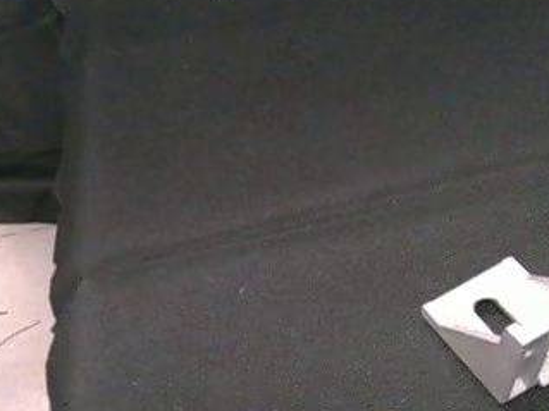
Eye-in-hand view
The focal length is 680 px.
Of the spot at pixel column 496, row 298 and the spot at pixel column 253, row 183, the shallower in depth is the spot at pixel column 496, row 298.
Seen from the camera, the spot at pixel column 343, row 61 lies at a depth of 0.314 m.
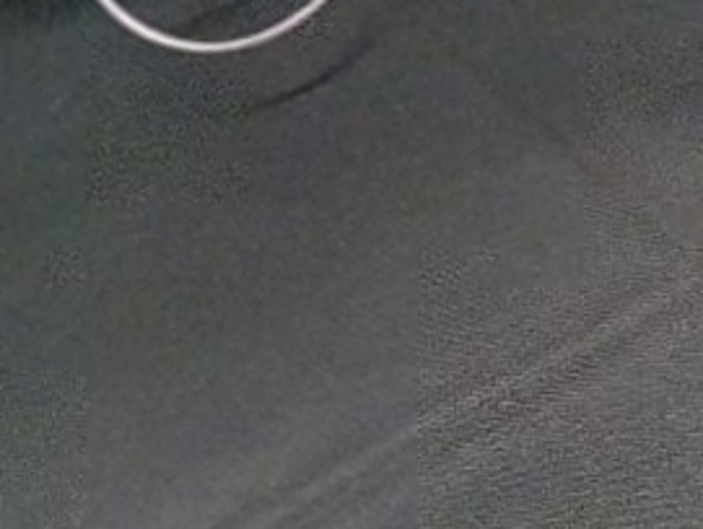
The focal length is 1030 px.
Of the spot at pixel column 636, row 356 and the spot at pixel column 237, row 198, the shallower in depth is the spot at pixel column 636, row 356.
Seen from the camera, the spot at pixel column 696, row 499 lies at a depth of 0.213 m.
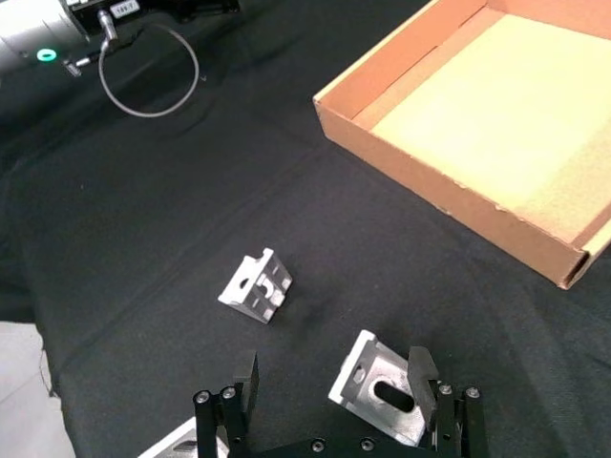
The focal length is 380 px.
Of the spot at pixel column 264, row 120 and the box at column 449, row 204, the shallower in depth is the box at column 449, row 204.
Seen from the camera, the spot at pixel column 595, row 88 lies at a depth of 0.266 m.
